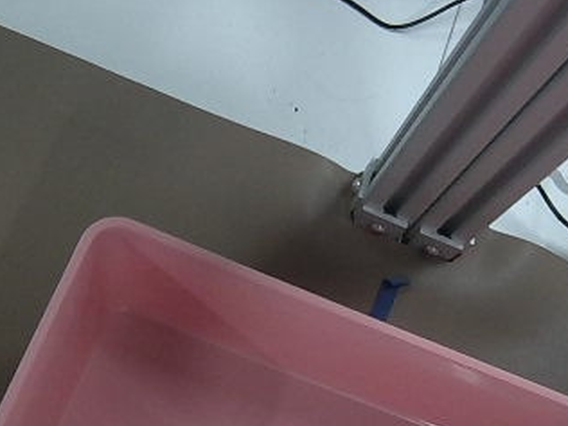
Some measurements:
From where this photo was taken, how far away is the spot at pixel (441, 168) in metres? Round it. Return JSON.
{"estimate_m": 0.39}
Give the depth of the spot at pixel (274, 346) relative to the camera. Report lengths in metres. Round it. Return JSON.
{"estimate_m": 0.40}
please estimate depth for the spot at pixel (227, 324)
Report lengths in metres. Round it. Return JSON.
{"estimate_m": 0.40}
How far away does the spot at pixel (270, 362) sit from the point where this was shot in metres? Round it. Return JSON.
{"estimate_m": 0.43}
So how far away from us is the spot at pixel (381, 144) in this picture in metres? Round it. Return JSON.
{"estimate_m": 0.61}
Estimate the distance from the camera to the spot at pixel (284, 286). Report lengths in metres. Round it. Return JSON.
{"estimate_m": 0.34}
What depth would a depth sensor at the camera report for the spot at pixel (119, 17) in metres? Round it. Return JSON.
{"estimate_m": 0.60}
